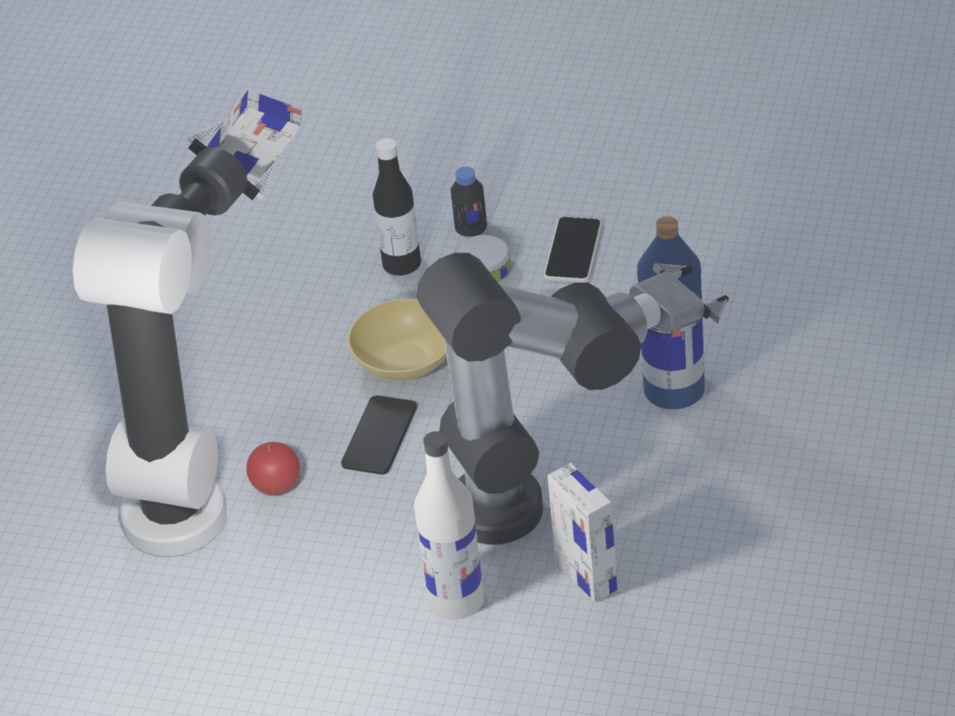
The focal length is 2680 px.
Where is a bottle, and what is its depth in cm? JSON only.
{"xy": [468, 204], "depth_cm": 409.1}
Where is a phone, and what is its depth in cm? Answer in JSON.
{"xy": [379, 434], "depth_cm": 382.1}
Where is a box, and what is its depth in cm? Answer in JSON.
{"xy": [582, 531], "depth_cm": 349.1}
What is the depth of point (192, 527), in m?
3.681
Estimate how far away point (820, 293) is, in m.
3.975
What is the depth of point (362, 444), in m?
3.810
